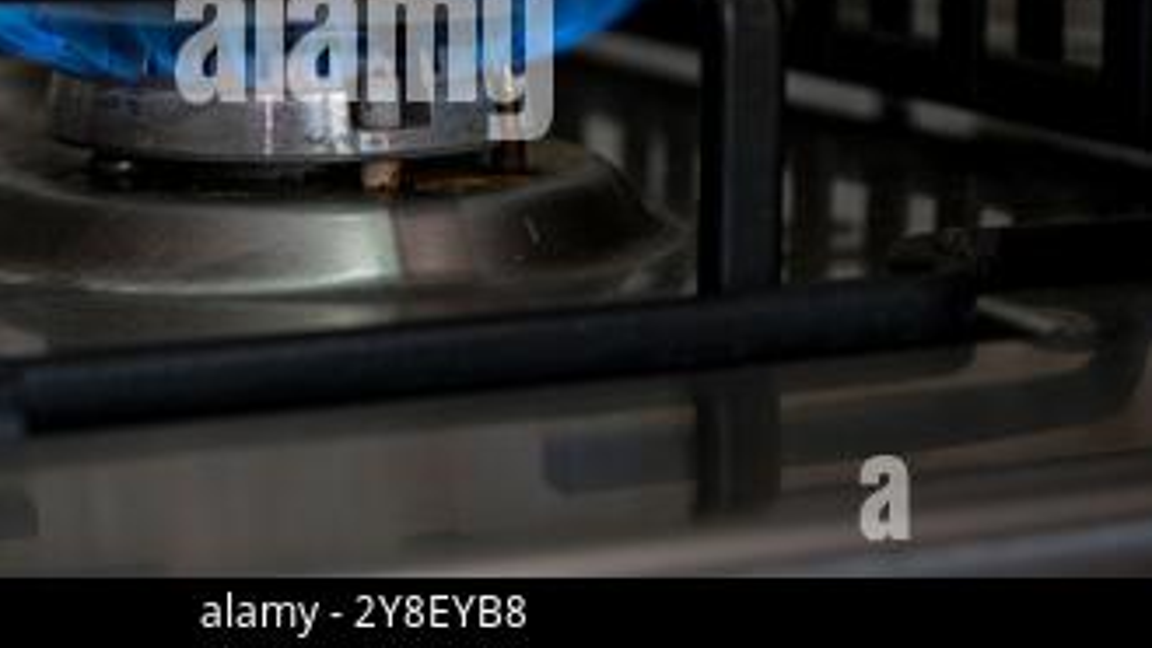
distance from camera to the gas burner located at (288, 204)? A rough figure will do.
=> 0.64 m
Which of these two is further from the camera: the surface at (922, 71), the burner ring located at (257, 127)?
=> the surface at (922, 71)
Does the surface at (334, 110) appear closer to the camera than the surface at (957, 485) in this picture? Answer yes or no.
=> no
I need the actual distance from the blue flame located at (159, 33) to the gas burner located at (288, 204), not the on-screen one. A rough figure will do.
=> 0.05 m
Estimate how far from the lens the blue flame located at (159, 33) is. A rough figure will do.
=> 0.68 m
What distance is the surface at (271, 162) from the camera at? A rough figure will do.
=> 0.65 m
